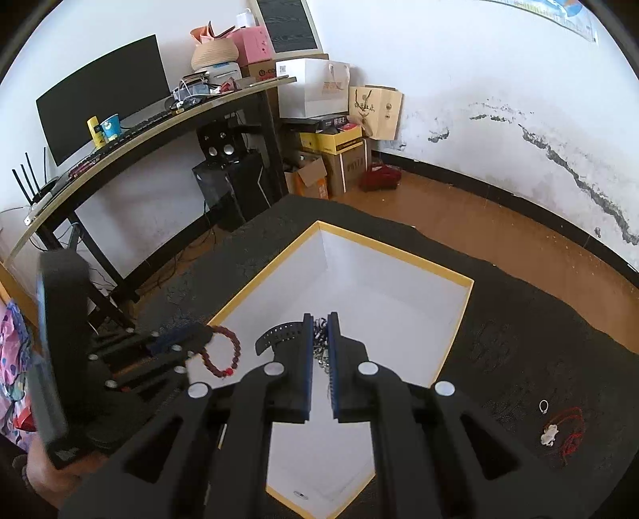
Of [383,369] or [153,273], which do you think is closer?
[383,369]

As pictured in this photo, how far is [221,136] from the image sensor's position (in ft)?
2.925

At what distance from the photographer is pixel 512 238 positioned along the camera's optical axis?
3.330 ft

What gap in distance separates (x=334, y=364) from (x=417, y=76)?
1.573m

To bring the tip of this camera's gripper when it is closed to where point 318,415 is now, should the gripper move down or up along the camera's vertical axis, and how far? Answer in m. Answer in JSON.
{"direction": "down", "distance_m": 0.160}

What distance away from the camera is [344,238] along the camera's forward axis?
35.4cm

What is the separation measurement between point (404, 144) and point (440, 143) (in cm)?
25.8

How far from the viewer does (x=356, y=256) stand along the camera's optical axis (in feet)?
1.195

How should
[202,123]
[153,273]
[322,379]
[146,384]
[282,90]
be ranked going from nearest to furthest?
[146,384]
[322,379]
[202,123]
[282,90]
[153,273]

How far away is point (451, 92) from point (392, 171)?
64.2 centimetres

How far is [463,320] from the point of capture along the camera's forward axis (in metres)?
0.331

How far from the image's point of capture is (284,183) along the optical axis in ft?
3.353

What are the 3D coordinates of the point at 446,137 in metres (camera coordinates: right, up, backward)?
(0.756, 0.748, -1.207)

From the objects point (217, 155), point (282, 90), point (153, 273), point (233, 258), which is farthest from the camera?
point (153, 273)

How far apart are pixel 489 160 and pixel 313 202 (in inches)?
47.50

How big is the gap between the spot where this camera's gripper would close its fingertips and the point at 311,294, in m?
0.278

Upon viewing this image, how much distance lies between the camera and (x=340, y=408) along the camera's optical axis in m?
0.067

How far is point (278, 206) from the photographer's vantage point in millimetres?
614

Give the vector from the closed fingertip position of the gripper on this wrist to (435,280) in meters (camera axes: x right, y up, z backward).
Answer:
(0.145, 0.012, -0.161)

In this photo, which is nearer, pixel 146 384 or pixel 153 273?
pixel 146 384

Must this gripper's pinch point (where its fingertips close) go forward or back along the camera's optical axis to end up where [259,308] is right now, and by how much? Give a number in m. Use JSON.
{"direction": "forward", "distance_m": 0.203}

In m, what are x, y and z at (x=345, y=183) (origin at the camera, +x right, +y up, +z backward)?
(0.142, 0.459, -1.396)

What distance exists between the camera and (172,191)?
1100 mm

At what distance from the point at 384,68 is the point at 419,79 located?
23.2cm

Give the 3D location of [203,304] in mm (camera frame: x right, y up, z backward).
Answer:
(-223, -82, -422)

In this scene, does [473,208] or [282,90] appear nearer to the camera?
[282,90]

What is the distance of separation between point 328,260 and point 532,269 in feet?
3.653
